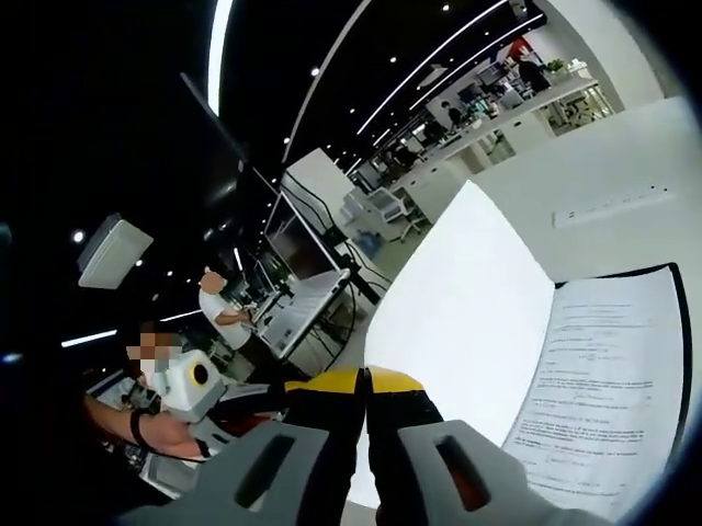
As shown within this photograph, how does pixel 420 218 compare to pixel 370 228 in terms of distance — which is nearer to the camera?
pixel 420 218

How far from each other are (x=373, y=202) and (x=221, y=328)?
266.6cm

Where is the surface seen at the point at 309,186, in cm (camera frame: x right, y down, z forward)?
(-97.6, -157.4, 419.4)

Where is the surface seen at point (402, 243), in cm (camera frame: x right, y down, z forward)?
(61.5, -36.8, 339.6)

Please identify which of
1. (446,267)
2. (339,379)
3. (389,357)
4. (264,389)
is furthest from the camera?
(264,389)

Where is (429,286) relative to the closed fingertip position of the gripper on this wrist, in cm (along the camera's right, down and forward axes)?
(3.9, -5.0, 1.6)

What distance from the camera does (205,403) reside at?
17.2cm

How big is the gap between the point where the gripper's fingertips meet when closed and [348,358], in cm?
39.4

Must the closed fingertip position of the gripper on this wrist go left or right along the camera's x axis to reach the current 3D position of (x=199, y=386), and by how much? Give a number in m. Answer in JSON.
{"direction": "left", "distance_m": 0.169}

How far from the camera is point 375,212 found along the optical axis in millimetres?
3512

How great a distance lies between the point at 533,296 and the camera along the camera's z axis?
0.638 ft

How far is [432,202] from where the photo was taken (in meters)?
2.66

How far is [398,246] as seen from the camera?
3422mm

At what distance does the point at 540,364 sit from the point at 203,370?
1.147ft

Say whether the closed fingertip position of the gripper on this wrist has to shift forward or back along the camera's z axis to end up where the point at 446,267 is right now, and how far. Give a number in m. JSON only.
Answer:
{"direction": "forward", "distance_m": 0.024}

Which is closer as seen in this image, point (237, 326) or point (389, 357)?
point (389, 357)

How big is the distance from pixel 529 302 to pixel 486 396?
108 mm

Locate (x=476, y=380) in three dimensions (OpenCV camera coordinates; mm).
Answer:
(85, 82, 140)

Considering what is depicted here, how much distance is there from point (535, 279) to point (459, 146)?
2.60 meters

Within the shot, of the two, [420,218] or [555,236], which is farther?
[420,218]

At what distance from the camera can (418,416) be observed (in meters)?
0.07

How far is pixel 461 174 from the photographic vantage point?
230.0 centimetres

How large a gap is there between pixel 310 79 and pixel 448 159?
82.78 inches

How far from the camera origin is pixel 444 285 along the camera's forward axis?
14.5cm

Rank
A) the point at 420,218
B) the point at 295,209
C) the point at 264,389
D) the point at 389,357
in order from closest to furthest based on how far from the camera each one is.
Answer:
the point at 389,357 < the point at 264,389 < the point at 295,209 < the point at 420,218

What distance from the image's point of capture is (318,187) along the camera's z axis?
4.26 m

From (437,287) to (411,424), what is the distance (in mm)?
95
